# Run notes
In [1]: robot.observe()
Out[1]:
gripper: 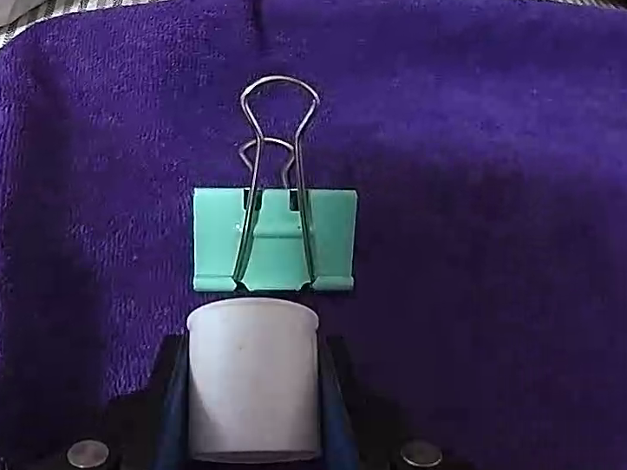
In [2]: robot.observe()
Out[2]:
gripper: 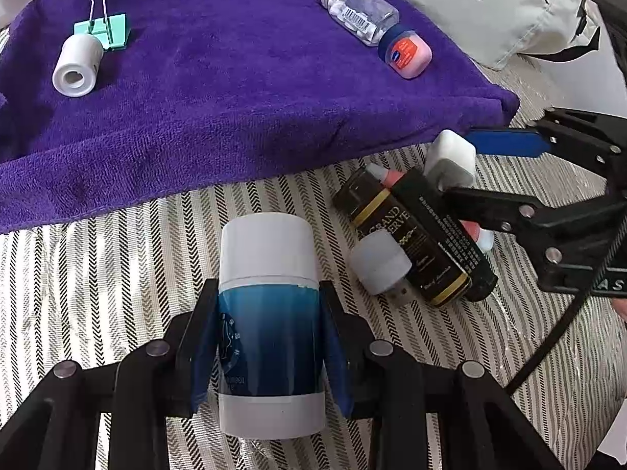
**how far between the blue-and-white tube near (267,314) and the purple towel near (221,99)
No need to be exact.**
It comes to 0.12 m.

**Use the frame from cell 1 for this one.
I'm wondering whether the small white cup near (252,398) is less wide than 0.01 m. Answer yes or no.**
No.

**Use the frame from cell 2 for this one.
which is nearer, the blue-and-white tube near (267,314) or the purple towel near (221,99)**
I'd say the blue-and-white tube.

